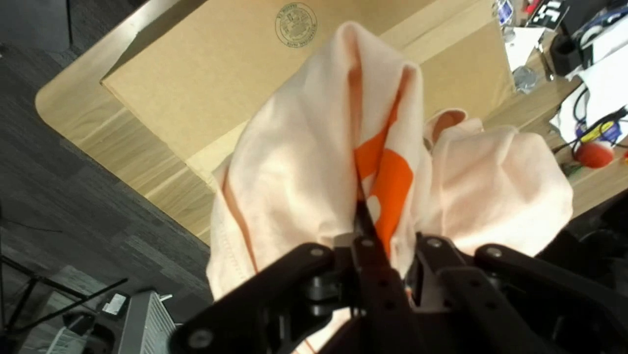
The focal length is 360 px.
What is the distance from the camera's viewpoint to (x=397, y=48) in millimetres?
472

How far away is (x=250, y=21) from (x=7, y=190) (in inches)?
64.93

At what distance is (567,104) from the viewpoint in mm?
925

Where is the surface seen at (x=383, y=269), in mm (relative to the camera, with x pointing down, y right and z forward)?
(26, 20, 105)

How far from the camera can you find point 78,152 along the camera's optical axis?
4.855ft

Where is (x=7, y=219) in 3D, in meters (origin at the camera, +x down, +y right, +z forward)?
(0.175, -1.350, 1.578)

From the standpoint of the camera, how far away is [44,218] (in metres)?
1.617

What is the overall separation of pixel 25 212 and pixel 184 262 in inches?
28.92

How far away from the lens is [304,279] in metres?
0.108

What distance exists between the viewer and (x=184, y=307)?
2.141m

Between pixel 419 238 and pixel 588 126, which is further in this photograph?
pixel 588 126

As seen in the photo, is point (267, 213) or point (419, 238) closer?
point (419, 238)

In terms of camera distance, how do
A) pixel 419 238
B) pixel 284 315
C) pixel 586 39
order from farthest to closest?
pixel 586 39
pixel 419 238
pixel 284 315

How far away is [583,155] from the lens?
1014 mm

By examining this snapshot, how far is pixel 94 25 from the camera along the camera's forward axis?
1258 millimetres

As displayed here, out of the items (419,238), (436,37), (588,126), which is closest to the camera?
(419,238)

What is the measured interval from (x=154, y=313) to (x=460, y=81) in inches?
78.12

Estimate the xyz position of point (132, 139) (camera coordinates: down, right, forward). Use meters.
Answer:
(-0.080, -0.374, 0.737)

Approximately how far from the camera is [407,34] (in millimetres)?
464

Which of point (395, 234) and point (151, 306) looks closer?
point (395, 234)

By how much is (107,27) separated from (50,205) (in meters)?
0.843

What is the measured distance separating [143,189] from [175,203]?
0.077 m

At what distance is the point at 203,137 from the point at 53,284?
70.48 inches
